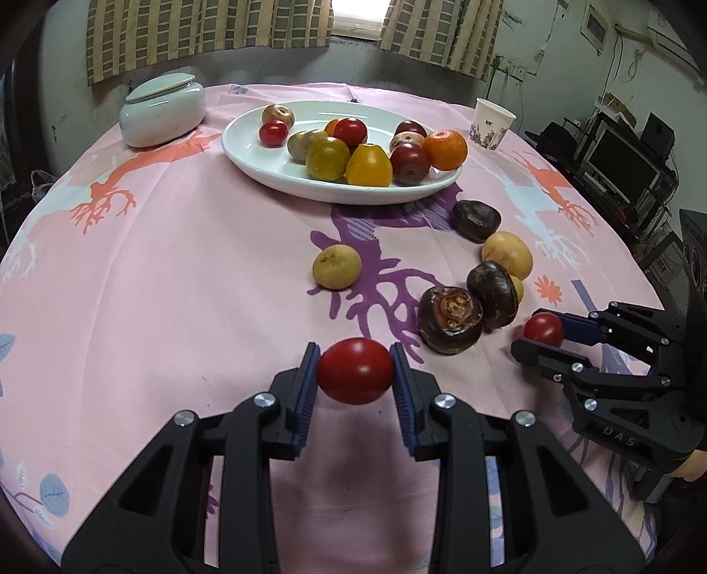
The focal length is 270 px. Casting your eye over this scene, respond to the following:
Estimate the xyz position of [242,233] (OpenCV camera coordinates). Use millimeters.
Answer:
(-79, -33, 180)

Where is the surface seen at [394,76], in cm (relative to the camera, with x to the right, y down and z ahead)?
(15.9, -79.3, 83.3)

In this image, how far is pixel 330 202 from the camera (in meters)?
0.214

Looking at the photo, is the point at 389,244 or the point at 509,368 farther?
the point at 389,244

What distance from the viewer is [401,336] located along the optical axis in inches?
6.01

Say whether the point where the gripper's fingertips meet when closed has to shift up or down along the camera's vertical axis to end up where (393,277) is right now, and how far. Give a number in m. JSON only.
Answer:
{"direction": "up", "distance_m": 0.036}

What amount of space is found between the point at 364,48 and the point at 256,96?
0.654 m

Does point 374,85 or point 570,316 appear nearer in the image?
point 570,316

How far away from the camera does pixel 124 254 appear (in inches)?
5.85

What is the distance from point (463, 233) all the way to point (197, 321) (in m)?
0.218

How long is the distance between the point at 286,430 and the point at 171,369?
0.293 ft

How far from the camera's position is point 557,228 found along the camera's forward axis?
26.9 cm

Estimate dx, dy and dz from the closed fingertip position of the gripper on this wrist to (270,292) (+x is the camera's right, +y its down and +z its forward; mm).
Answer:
(-49, -27, 26)

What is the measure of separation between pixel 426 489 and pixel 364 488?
0.031 metres

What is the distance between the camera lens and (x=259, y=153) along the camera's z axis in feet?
0.817

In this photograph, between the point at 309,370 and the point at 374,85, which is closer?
the point at 309,370

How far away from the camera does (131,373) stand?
0.105 metres

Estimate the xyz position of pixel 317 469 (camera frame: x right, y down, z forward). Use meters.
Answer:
(-0.017, 0.086, 0.101)

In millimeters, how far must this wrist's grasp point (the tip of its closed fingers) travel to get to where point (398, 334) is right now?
35

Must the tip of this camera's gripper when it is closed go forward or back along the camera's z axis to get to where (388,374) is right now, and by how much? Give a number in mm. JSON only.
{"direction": "back", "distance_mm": 28}

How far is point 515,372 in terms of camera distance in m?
0.146

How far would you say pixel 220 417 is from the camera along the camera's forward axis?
0.241 ft

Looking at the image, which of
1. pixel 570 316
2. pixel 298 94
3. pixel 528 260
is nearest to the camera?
pixel 570 316

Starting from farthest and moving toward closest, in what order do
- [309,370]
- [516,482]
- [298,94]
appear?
[298,94] > [309,370] > [516,482]

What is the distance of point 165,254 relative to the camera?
158 mm

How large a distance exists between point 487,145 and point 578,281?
27.3 cm

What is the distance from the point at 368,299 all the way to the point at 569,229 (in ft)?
1.025
